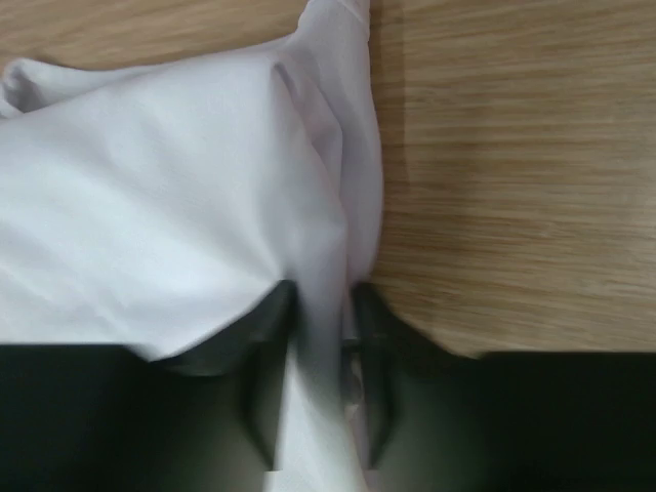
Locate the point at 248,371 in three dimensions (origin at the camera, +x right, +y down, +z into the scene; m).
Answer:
(-0.014, 0.022, 0.069)

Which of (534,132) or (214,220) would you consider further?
(214,220)

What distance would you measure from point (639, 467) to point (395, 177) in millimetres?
105

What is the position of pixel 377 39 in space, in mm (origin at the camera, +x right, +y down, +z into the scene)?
(14, -59, 114)

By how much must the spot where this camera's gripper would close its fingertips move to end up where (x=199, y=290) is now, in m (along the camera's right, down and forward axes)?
(-0.052, 0.001, 0.020)

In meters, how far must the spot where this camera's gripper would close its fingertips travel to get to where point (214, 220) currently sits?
0.049

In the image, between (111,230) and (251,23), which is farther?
(111,230)

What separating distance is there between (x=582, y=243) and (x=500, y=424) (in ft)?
0.323

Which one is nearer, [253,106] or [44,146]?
[253,106]

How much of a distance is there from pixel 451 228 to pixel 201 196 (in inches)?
3.58

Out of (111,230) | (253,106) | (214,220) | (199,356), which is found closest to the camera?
(199,356)

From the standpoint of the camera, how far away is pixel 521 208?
0.114 m

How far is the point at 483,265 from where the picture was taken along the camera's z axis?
0.413 feet

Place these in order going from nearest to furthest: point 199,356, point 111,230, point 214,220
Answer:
1. point 199,356
2. point 214,220
3. point 111,230

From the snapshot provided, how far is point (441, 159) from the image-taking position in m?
0.119

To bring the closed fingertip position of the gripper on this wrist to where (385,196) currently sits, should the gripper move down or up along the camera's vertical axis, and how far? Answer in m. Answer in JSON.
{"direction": "up", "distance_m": 0.034}

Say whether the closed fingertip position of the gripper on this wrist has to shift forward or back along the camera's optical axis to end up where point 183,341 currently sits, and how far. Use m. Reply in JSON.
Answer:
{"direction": "forward", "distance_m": 0.037}

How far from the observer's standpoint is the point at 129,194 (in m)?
0.165

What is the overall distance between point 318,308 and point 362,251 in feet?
0.081

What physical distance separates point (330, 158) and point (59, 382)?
104 mm

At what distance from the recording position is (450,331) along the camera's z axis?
14.0 centimetres

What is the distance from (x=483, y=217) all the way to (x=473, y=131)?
0.026 meters

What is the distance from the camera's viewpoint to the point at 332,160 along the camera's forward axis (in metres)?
0.127

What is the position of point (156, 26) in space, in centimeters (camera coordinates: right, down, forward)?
(-6.4, -8.1, 14.6)

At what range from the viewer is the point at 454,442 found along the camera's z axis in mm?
42

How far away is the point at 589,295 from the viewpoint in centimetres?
11.5

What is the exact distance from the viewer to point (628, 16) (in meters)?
0.089
